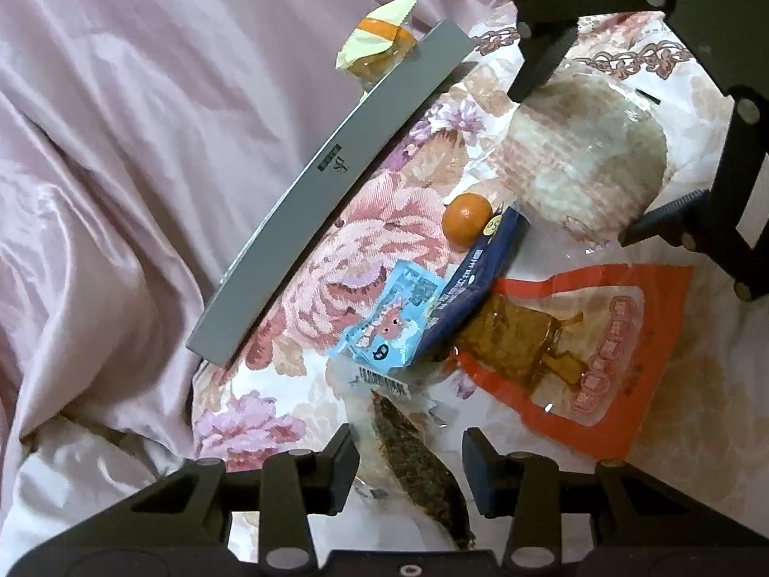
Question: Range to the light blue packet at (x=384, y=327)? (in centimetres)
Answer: I'd estimate 26.3 centimetres.

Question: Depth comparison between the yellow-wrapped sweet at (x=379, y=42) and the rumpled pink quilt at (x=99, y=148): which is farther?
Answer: The rumpled pink quilt, it's more distant.

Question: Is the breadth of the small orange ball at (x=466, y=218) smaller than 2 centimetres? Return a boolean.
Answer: false

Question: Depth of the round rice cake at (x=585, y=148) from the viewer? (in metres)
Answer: The camera is 0.145 metres from the round rice cake at (x=585, y=148).

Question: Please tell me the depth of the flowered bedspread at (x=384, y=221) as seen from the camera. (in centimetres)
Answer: I'd estimate 29.7 centimetres.

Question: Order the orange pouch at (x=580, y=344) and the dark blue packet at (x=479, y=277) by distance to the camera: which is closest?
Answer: Should be the orange pouch.

